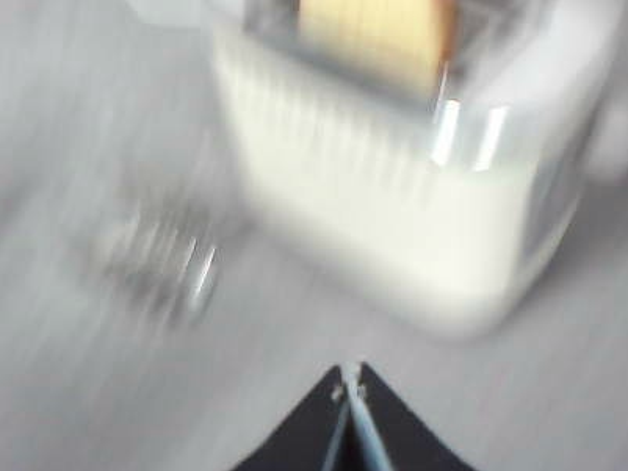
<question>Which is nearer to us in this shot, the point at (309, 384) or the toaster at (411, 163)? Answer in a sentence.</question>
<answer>Looking at the point at (309, 384) and the toaster at (411, 163), what sits nearer the lens is the toaster at (411, 163).</answer>
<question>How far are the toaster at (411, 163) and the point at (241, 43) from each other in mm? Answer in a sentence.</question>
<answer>The real-world distance between the toaster at (411, 163) and the point at (241, 43) is approximately 132 mm.</answer>
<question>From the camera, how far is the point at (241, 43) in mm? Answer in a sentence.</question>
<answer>The camera's distance to the point at (241, 43) comes out to 443 mm.</answer>
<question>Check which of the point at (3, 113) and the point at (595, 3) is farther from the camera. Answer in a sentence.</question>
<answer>Between the point at (3, 113) and the point at (595, 3), the more distant from the lens is the point at (3, 113).</answer>
